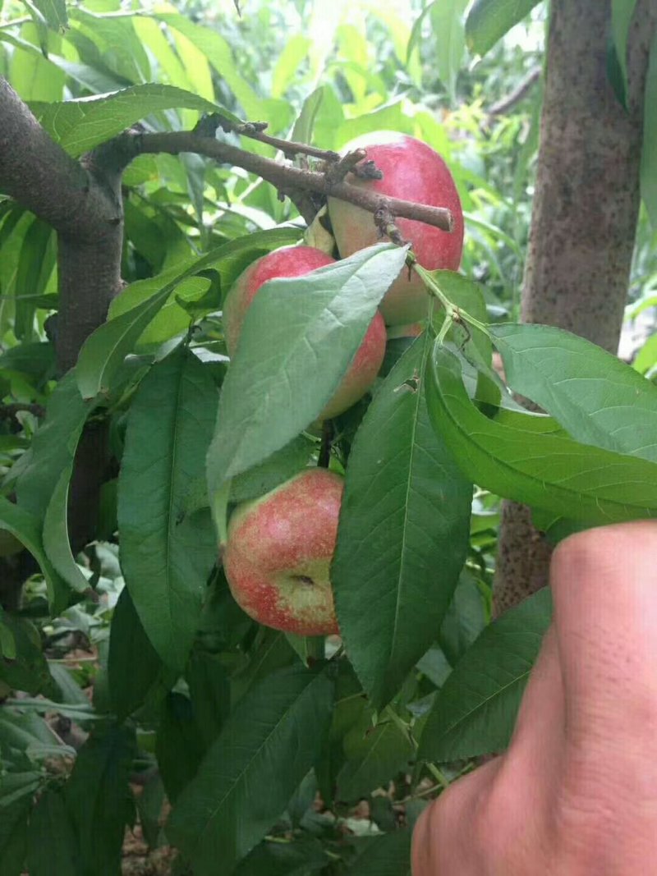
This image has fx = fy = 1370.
The range from the camera to the tree branch @ (287, 176) is 50 centimeters.
Taking depth into account, the green leaf @ (397, 532) and the red peach @ (406, 184) are 13 centimeters apart.
The scene depth at the point at (441, 536) is 46 centimeters.
The red peach @ (406, 184) appears at a camera distance of 51 centimeters.
When the point at (104, 354) and the point at (299, 728) are compared by camera distance, the farther is the point at (299, 728).
In this image, the depth of the green leaf @ (397, 532) is roughly 46 centimeters.
